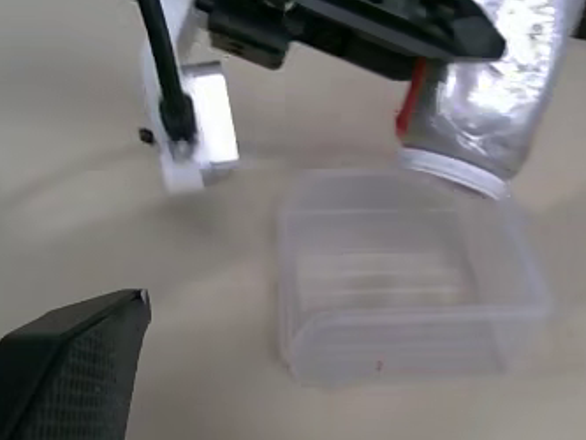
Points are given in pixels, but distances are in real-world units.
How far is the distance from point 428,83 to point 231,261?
0.446ft

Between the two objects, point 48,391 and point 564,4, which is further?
point 564,4

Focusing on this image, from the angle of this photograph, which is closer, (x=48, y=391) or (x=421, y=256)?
(x=48, y=391)

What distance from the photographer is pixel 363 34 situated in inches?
8.99

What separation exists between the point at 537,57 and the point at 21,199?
27.0 centimetres

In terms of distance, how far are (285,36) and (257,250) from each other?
124 mm

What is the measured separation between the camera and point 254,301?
305mm

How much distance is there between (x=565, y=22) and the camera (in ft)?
0.767

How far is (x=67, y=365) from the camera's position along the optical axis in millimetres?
74

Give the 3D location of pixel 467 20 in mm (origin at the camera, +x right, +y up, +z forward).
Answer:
(56, 65, 224)

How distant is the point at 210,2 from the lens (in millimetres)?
229

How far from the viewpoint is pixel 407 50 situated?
22.7cm

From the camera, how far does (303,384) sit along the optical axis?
0.268 metres

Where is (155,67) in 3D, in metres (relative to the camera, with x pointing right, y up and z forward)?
(-0.042, 0.046, 0.213)

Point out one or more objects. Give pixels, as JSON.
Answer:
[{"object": "shallow clear plastic box", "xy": [402, 282]}]

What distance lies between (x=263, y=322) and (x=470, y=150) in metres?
0.118

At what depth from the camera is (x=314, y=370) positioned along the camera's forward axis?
0.872 ft

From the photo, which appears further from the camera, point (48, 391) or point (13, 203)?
point (13, 203)
